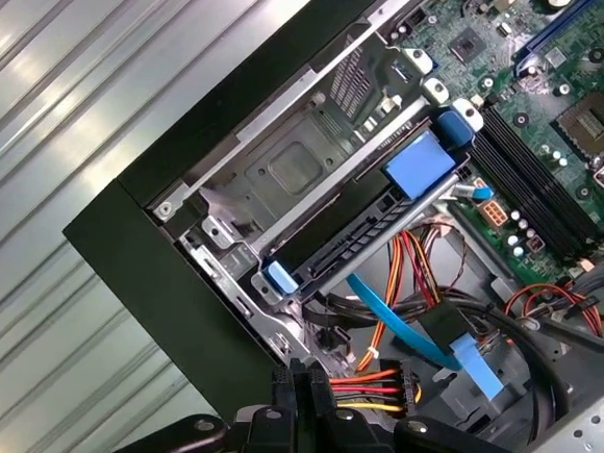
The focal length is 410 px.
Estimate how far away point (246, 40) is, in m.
0.350
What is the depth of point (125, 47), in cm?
35.5
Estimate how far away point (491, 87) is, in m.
0.320
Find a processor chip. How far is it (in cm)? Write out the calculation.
Location: (581, 123)
Edges: (580, 100), (580, 154)
Apparent size = 154 - 100 = 54 px
Actual size ≈ 4.2 cm
Distance = focal length · actual size / apparent size = 410 · 4.2 / 54 = 31.9 cm
